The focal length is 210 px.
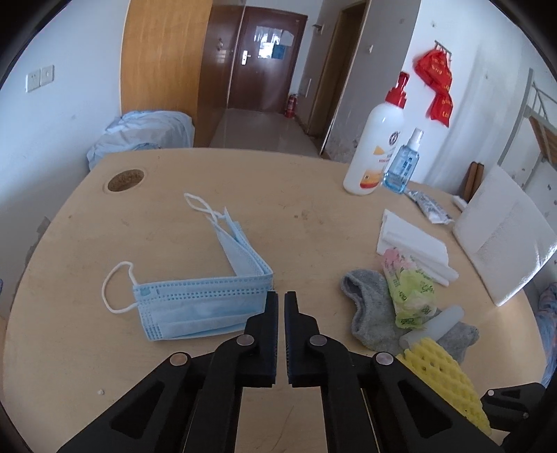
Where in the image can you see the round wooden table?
(296, 195)

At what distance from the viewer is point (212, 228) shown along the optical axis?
0.204 meters

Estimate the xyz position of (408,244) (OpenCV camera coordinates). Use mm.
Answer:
(157, 3, 228)

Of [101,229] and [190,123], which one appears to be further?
[190,123]

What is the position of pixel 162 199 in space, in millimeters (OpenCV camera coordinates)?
(-137, -50, 219)

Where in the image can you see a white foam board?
[505,237]

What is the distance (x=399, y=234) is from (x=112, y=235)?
331 millimetres

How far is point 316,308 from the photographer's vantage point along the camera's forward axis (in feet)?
0.544

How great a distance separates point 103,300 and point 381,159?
0.353 metres

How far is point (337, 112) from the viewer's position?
1.842m

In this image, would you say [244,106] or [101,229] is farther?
[244,106]

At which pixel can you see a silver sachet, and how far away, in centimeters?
(428, 207), 31.6 centimeters

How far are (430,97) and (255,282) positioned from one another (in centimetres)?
182.3

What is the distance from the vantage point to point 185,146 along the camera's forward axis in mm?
1132

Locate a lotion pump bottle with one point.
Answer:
(374, 153)

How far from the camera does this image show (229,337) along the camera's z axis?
137 mm

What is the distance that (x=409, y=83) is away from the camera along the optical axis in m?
0.966

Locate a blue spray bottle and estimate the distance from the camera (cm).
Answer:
(400, 164), 31.3 cm

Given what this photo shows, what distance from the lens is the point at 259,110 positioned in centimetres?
326.2

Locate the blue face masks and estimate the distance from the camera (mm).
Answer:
(205, 307), 125 mm

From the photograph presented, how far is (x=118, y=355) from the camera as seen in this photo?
0.103 m

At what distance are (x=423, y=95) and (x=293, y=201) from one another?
64.60 inches

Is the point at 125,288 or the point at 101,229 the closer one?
the point at 125,288
